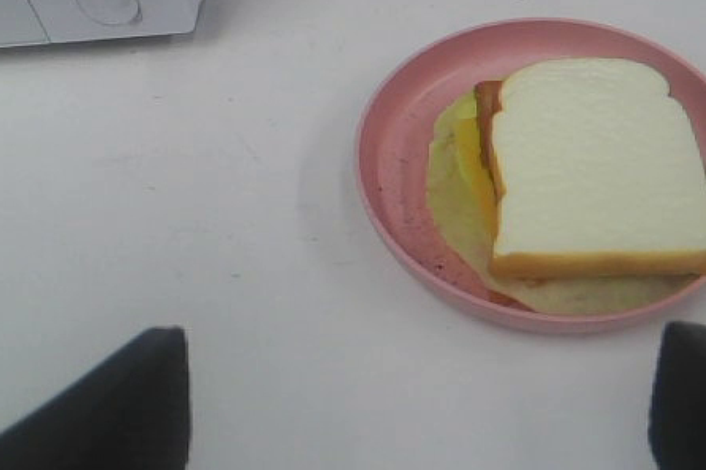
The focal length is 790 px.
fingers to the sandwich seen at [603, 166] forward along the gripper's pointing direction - 260 mm
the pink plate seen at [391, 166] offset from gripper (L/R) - 10 mm left
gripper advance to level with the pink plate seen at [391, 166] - 321 mm
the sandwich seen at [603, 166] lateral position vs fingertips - 95 mm right
